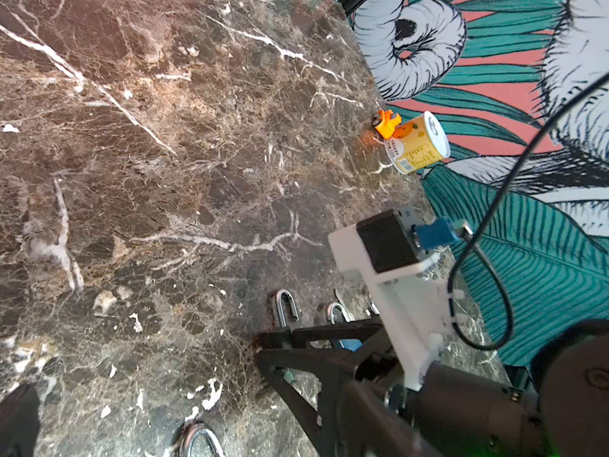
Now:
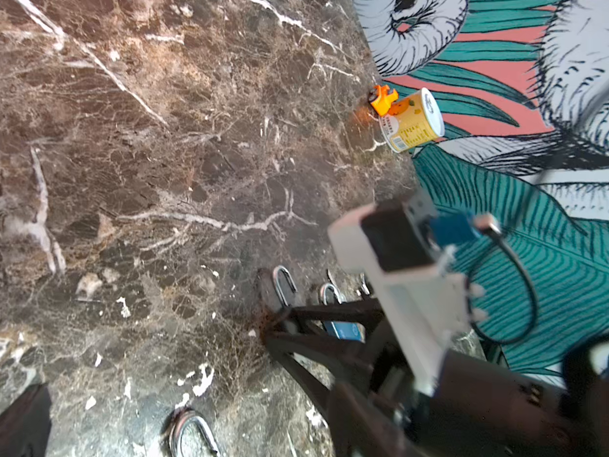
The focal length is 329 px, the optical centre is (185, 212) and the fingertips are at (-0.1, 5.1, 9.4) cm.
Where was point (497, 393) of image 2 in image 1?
[481, 394]
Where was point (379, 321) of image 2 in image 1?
[374, 333]
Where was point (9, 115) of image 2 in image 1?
[36, 150]
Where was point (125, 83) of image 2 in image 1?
[137, 118]
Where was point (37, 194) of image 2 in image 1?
[59, 219]
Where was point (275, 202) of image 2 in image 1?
[280, 224]
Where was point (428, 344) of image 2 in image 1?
[416, 345]
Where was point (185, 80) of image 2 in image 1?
[193, 113]
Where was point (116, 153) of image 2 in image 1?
[129, 181]
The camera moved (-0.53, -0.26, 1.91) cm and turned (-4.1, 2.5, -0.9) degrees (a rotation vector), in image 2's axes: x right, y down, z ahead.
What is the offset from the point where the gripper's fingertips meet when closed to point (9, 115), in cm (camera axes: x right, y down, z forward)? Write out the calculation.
Same point in image 1: (36, 150)
Lens distortion: small
With the camera's turn undone = (36, 150) rotated by (4.1, -2.5, 0.9) degrees = (17, 121)
Shift in x = 17 - 9 = 8 px, too small to triangulate
Estimated depth: about 19.4 cm
Right of the camera: about -10.3 cm
Down from the camera: about -5.3 cm
Offset = (right, down, depth) - fingertips = (-10.3, -5.3, 19.4) - (-0.1, 5.1, 9.4) = (-10.2, -10.4, 10.0) cm
Would closing now pinch that exact spot? no
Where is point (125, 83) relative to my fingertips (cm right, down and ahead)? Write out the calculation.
Same point in image 1: (137, 118)
Lens distortion: small
With the camera's turn undone = (137, 118) rotated by (4.1, -2.5, 0.9) degrees = (123, 90)
Shift in y = 90 - 83 = 7 px, too small to triangulate
Estimated depth: about 25.0 cm
Right of the camera: about -4.5 cm
Down from the camera: about -9.1 cm
Offset = (right, down, depth) - fingertips = (-4.5, -9.1, 25.0) - (-0.1, 5.1, 9.4) = (-4.4, -14.2, 15.6) cm
Would closing now pinch that exact spot? no
